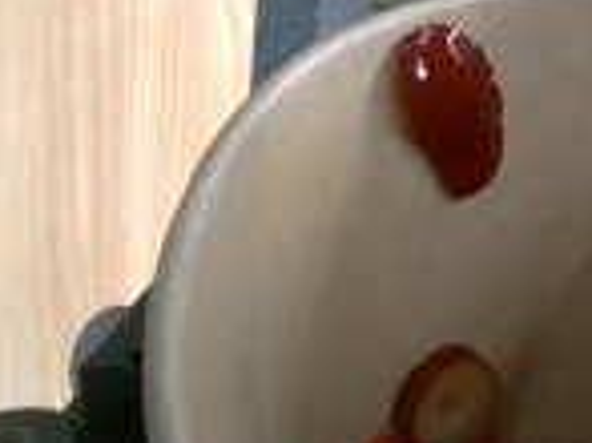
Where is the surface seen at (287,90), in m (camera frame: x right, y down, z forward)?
(0.000, -0.013, 0.087)

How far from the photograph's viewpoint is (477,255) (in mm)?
121

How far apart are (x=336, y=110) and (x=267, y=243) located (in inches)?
0.61

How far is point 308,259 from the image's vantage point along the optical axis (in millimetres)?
95

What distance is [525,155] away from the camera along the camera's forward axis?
0.109m

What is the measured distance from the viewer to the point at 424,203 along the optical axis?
0.357ft

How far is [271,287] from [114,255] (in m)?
0.336

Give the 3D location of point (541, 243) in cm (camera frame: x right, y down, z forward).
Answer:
(3.5, 0.3, 12.2)

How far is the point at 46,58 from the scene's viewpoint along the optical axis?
0.379 m

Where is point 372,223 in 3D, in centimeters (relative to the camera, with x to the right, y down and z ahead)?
(0.9, 0.0, 10.3)

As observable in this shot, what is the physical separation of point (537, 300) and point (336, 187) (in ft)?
0.167

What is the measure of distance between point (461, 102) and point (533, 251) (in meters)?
0.035

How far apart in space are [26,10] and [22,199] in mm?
74

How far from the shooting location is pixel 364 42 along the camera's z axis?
0.300 feet

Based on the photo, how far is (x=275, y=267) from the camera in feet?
0.296

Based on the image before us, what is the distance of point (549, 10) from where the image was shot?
0.305ft

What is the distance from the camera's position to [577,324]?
5.29 inches
